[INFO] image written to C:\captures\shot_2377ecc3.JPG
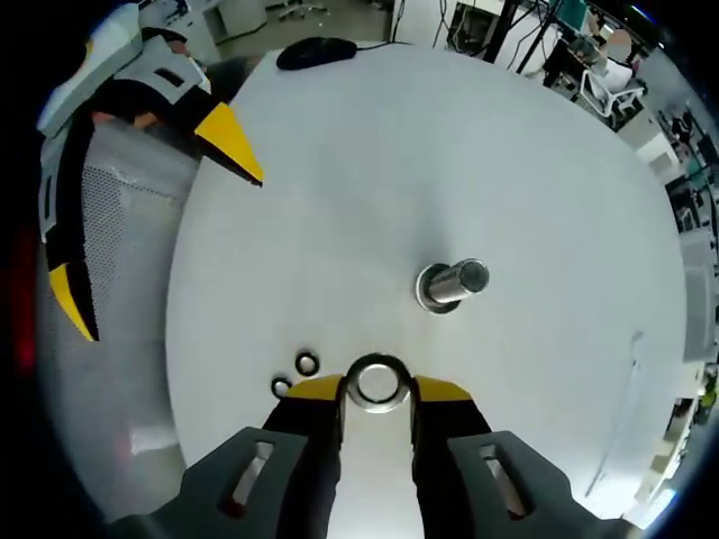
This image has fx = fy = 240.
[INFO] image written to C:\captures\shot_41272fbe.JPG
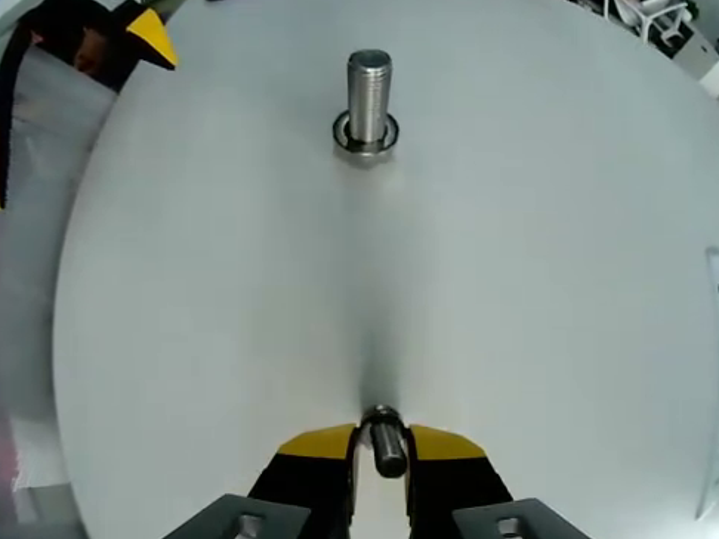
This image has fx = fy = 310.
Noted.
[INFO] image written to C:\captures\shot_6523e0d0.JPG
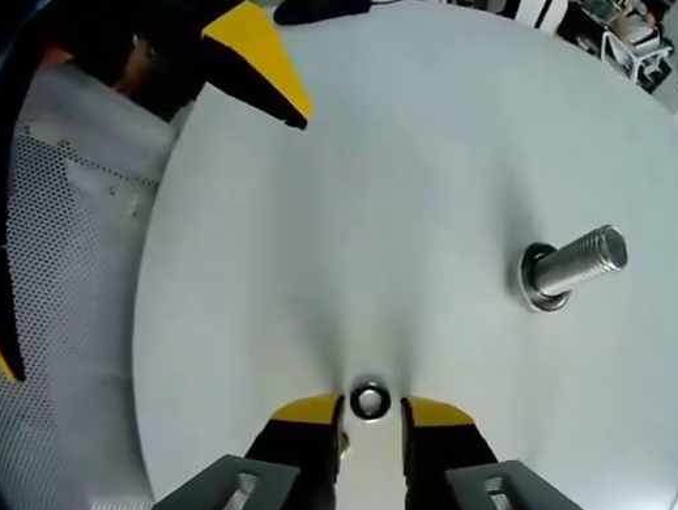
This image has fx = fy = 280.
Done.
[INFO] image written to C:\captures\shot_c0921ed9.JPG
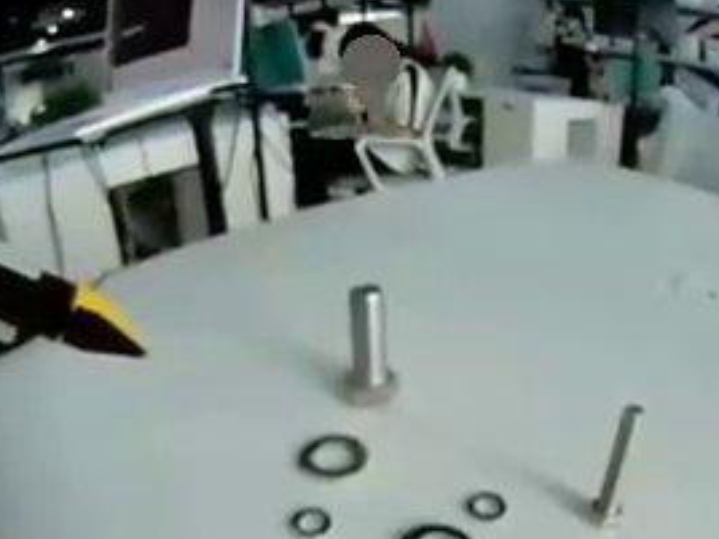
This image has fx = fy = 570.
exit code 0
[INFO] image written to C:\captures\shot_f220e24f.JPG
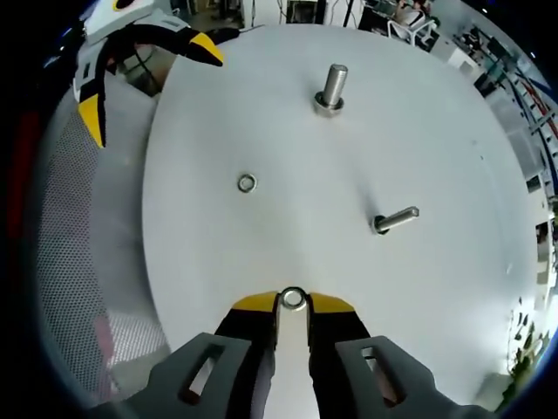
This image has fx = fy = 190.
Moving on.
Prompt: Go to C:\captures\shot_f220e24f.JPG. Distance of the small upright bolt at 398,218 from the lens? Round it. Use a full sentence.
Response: The depth at the small upright bolt at 398,218 is 0.12 m.

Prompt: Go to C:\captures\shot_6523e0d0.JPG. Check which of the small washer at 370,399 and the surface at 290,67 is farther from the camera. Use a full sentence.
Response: Between the surface at 290,67 and the small washer at 370,399, the one that lies farther from the camera is the small washer at 370,399.

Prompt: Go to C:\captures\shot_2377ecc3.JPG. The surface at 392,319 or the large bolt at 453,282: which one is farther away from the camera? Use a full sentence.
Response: In terms of distance to the camera, between the surface at 392,319 and the large bolt at 453,282 the larger belongs to the surface at 392,319.

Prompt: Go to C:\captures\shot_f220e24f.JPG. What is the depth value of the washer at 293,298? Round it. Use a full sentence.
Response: The picture puts the washer at 293,298 at a depth of 0.12 m.

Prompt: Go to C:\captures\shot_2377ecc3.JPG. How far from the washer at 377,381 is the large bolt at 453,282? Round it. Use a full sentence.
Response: The real-world distance between the large bolt at 453,282 and the washer at 377,381 is approximately 0.09 m.

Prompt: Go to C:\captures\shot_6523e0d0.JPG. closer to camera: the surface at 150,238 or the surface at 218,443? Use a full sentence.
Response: Between the surface at 150,238 and the surface at 218,443, the one more in the foreground is the surface at 218,443.

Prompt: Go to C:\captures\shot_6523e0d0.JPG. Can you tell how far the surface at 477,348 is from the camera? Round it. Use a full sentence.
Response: Measured from the camera, the surface at 477,348 is 0.12 m away.

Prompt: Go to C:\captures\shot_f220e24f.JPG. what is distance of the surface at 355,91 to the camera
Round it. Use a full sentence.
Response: Seen from the camera, the surface at 355,91 lies at a depth of 0.21 m.

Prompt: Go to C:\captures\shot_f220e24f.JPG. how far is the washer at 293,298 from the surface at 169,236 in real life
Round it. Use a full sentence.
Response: Between the surface at 169,236 and the washer at 293,298, the distance is 0.13 m.

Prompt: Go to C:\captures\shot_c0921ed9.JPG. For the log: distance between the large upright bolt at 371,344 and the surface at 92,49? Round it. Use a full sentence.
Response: The Euclidean distance from the large upright bolt at 371,344 to the surface at 92,49 measures 4.85 m.

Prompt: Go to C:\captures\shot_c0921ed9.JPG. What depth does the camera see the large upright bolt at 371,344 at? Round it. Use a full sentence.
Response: The picture puts the large upright bolt at 371,344 at a depth of 0.31 m.

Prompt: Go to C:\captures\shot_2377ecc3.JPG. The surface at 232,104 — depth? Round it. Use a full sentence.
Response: The depth of the surface at 232,104 is 0.20 m.

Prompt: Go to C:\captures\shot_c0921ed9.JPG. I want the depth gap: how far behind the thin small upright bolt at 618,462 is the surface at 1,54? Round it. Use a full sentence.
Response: Taking the thin small upright bolt at 618,462 as the reference, the surface at 1,54 is farther away by 3.70 m.

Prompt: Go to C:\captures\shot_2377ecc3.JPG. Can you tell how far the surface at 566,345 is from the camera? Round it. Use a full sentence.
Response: The surface at 566,345 has a depth from the camera of 0.16 m.

